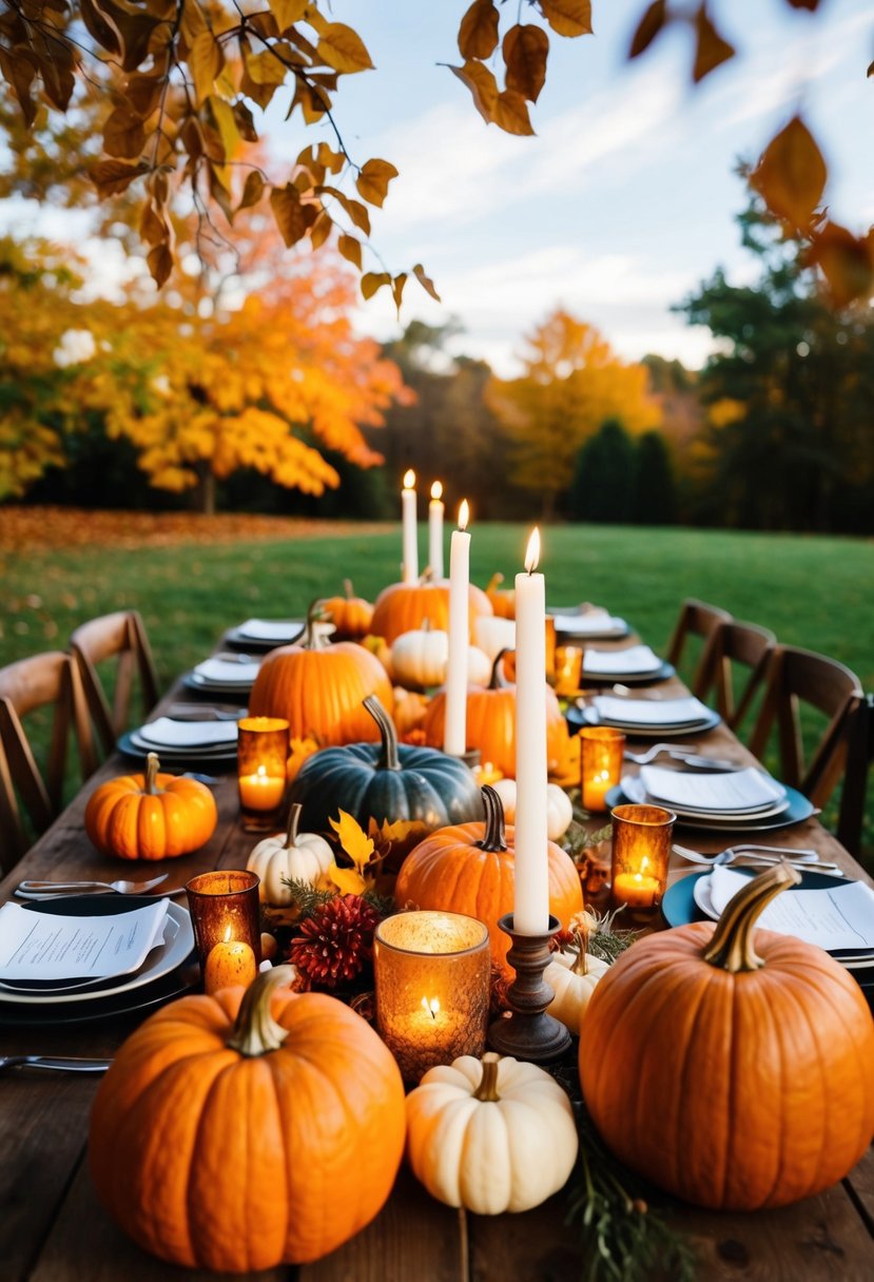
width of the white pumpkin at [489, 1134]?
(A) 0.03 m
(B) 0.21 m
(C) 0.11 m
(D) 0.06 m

(C) 0.11 m

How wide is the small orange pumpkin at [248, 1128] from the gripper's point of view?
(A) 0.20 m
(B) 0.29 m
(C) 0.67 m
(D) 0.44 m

(A) 0.20 m

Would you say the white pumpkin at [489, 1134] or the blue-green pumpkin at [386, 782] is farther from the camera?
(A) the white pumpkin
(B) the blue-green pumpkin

(B) the blue-green pumpkin

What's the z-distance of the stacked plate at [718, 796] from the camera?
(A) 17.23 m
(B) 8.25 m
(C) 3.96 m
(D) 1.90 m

(D) 1.90 m

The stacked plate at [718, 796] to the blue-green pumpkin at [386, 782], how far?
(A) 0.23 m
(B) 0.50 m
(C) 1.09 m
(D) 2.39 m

(B) 0.50 m

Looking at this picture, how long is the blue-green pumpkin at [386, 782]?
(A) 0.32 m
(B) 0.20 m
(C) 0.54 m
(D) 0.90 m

(B) 0.20 m

